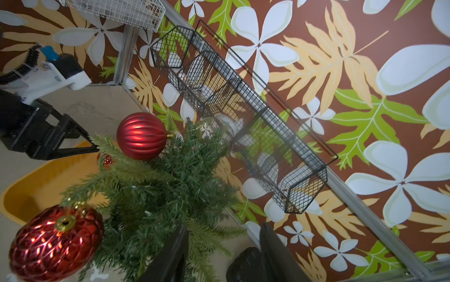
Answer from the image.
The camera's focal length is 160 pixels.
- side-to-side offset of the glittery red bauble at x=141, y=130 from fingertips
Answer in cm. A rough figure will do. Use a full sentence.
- The sideways correction needed to align the end effector with the glittery red bauble at x=141, y=130 is 10 centimetres to the left.
